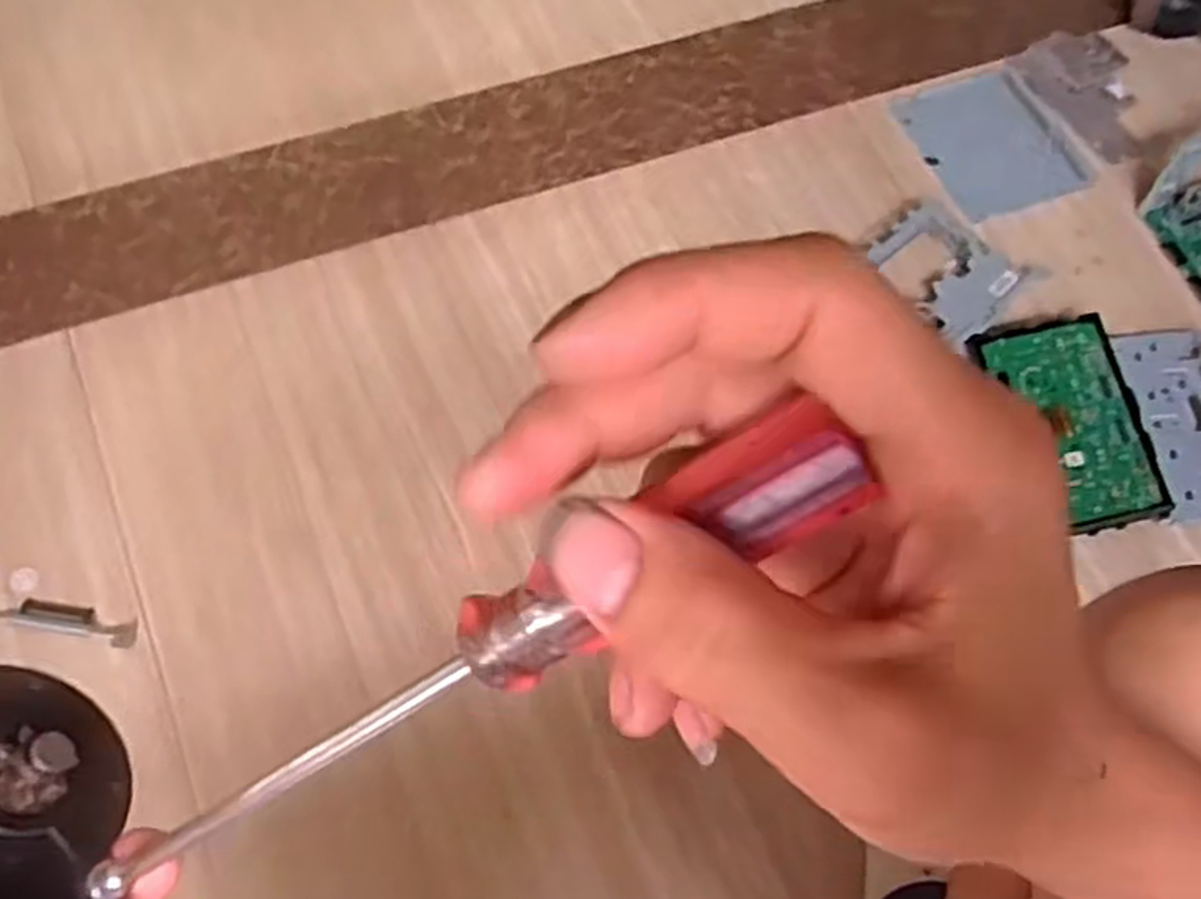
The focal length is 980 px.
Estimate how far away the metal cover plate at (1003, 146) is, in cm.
101.9
